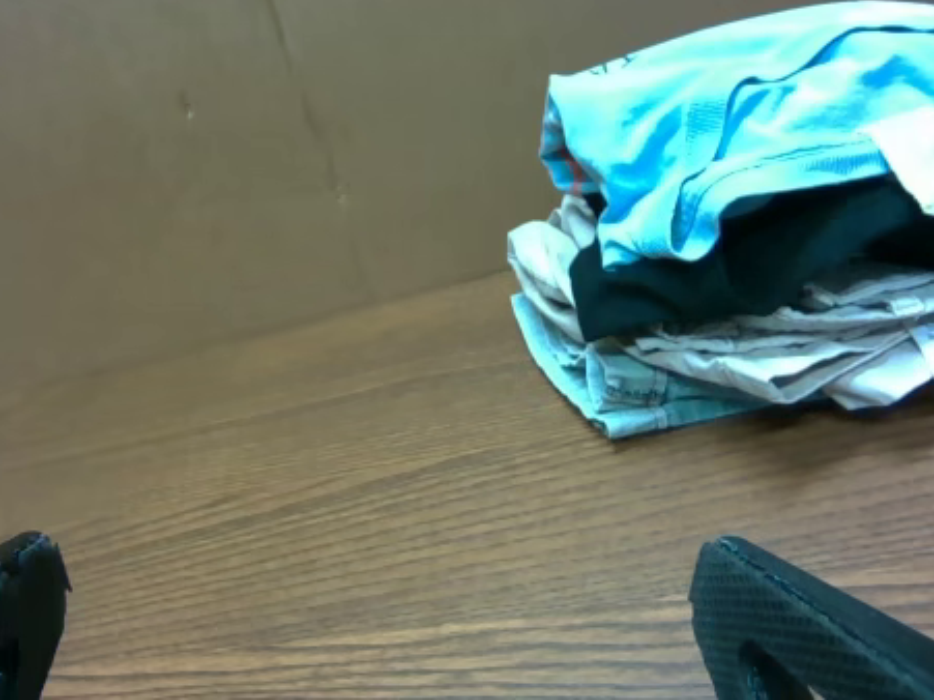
Scanning the photo from its right edge to its left, does the centre come after or before the black fabric at 819,226?
after
Should a stitched panorama frame go on the right or left edge to reveal more space on the white tag at 914,137's side of the gripper?
right
